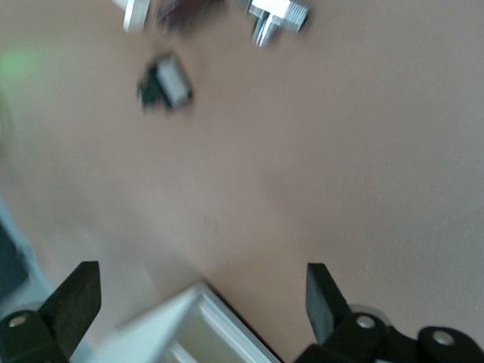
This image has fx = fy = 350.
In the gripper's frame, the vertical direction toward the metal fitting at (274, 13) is up.
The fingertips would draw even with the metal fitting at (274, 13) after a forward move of 118 mm.
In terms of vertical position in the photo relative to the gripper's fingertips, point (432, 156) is further up.
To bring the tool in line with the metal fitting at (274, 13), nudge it right.
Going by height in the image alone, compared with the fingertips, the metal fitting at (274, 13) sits higher.
